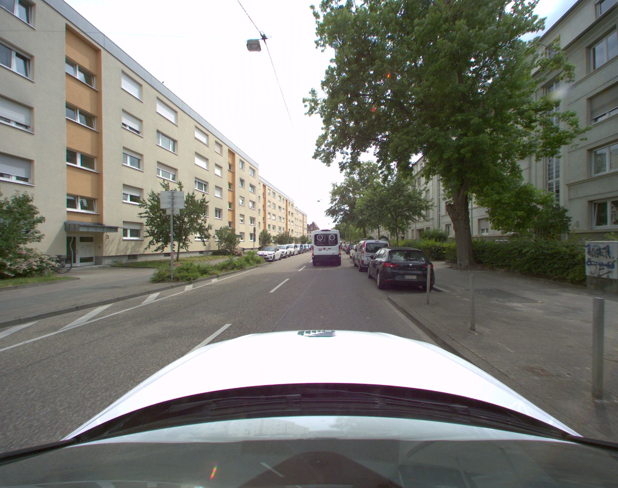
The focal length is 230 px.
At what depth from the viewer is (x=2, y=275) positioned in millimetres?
9802

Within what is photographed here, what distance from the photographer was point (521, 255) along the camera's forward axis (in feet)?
30.5

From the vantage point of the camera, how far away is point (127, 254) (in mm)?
17456

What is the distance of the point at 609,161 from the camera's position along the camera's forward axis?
41.9 ft

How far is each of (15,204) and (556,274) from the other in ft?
77.2

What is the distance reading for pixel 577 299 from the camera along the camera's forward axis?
5554 millimetres

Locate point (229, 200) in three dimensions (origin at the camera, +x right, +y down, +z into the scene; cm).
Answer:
(-1189, -593, 3292)

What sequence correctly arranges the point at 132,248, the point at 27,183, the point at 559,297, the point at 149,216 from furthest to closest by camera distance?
the point at 149,216 > the point at 132,248 > the point at 27,183 > the point at 559,297

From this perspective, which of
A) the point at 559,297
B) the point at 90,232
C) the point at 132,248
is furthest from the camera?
the point at 132,248

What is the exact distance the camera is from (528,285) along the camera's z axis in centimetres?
736

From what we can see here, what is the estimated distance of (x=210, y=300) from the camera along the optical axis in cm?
646

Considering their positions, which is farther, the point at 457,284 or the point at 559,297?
the point at 457,284

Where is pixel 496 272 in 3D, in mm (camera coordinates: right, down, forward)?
(7778, 1268, 9850)

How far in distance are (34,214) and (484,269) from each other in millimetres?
21729

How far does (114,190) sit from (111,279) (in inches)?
372

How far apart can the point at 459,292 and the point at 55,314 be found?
414 inches

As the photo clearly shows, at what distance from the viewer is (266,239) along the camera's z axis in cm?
4574

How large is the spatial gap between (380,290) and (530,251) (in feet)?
19.7

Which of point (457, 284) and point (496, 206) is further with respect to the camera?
point (496, 206)

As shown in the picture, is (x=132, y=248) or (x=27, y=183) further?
(x=132, y=248)

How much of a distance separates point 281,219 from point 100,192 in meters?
49.5

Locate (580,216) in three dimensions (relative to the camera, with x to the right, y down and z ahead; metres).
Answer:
(16.28, -1.55, 14.08)

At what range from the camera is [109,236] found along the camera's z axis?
16.1 meters
